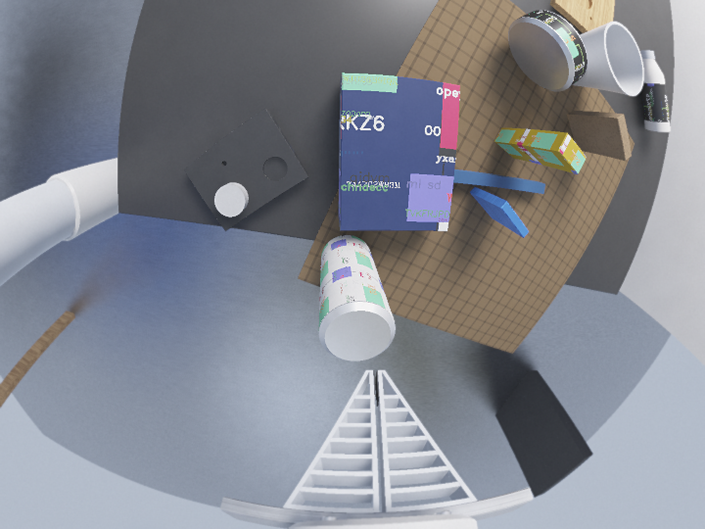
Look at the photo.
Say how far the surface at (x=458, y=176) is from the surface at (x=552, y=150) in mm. 103 mm.
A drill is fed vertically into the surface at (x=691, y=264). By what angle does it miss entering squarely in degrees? 90°.
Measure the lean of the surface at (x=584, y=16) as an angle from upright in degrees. 90°.
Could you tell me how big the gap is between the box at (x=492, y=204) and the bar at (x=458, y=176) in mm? 4 mm.
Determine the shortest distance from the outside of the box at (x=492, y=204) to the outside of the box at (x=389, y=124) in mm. 39 mm.
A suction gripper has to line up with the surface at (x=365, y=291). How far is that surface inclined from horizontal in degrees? 90°.
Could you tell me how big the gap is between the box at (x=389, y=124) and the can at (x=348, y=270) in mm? 17 mm.
